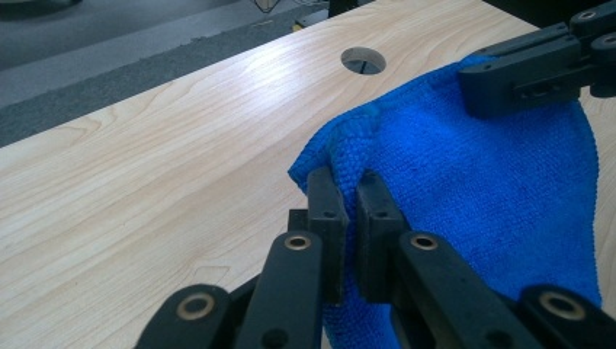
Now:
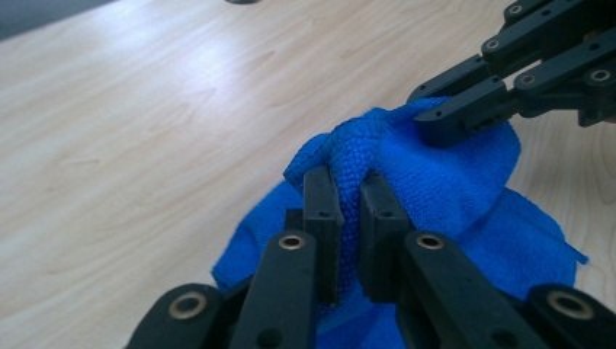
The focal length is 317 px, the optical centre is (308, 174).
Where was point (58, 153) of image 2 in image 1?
[190, 250]
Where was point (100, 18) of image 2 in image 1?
[224, 75]
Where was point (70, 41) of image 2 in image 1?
[196, 102]
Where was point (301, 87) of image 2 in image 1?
hidden
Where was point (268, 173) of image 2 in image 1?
hidden
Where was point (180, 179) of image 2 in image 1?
hidden
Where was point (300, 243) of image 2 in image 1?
on the gripper
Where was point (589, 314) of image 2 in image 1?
on the gripper
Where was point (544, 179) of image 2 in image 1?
out of view
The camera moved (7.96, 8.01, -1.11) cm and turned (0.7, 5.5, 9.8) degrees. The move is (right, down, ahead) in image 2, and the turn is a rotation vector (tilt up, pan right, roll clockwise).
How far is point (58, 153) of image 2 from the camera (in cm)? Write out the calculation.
Same point in image 1: (190, 250)
Lens distortion: small
With the camera's turn undone = (190, 250) rotated by (-0.7, -5.5, -9.8) degrees = (170, 280)
Disparity in y = 280 - 153 = 127 px
Pixels from centre = 280 - 174 = 106 px
Depth = (focal length * move down - pixels from centre * move ahead) / disparity = (317 * 8.01 - 106 * (-1.11)) / 127 = (2539.17 - (-117.66)) / 127 = 2656.83 / 127 = 20.9 cm
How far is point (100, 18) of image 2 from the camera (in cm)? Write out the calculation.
Same point in image 1: (224, 75)
Lens distortion: small
With the camera's turn undone = (224, 75) rotated by (-0.7, -5.5, -9.8) degrees = (175, 95)
Disparity in y = 95 - 18 = 77 px
Pixels from centre = 95 - 174 = -79 px
Depth = (focal length * move down - pixels from centre * move ahead) / disparity = (317 * 8.01 - (-79) * (-1.11)) / 77 = (2539.17 - 87.69) / 77 = 2451.48 / 77 = 31.8 cm
